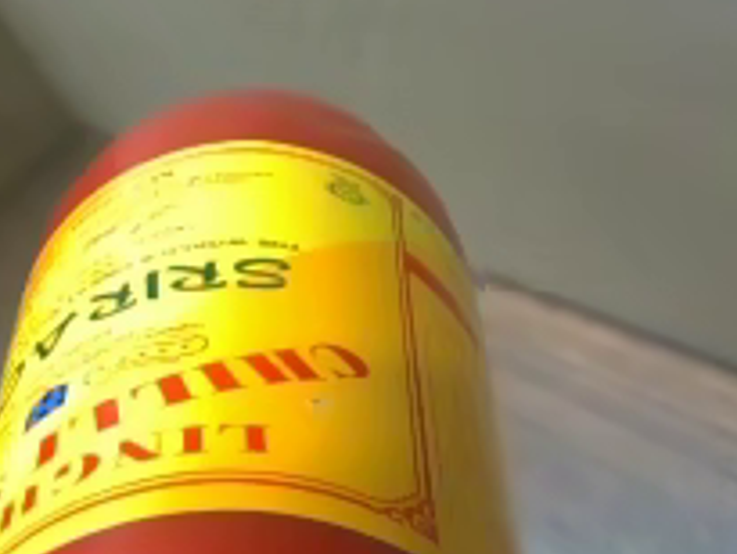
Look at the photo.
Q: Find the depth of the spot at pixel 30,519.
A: Looks like 0.081m.
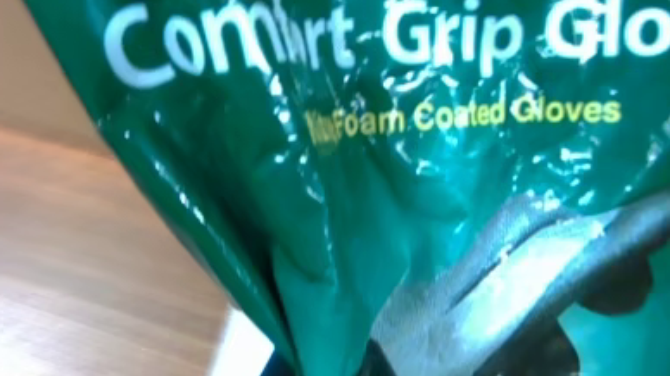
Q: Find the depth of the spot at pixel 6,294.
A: Looks like 0.316m.
